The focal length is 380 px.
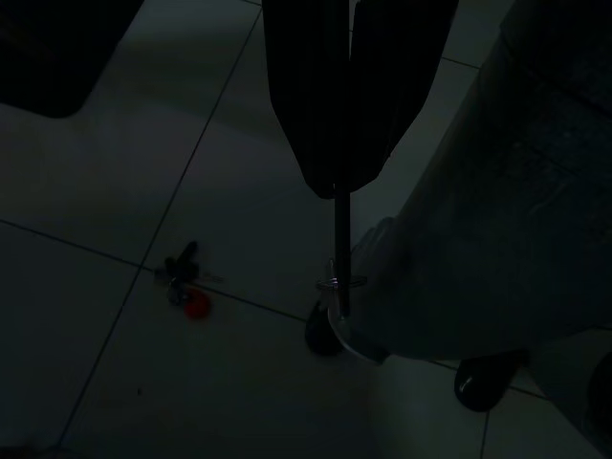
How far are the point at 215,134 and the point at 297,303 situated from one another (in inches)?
13.16

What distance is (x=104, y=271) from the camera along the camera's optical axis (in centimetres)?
58.2

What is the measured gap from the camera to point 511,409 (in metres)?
0.554

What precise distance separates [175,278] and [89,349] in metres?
0.157

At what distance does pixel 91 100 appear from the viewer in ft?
2.318

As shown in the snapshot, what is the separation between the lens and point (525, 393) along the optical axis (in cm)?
56.2

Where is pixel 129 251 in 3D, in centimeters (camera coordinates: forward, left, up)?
(59.3, 27.9, -2.5)

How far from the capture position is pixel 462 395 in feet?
1.790

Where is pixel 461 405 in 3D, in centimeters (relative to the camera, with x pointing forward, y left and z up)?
(55.0, -22.8, -25.1)

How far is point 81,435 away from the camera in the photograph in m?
0.512

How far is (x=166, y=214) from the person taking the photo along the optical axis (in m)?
0.616

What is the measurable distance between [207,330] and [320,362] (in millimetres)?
175

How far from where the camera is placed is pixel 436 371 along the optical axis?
0.561 m

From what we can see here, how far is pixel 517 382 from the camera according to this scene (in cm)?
56.7

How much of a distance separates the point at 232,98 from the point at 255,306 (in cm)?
38.8

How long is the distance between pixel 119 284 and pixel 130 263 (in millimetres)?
36

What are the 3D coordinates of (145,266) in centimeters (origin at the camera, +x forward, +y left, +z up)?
(58.6, 24.9, -4.8)

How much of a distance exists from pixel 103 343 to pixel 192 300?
14.4cm
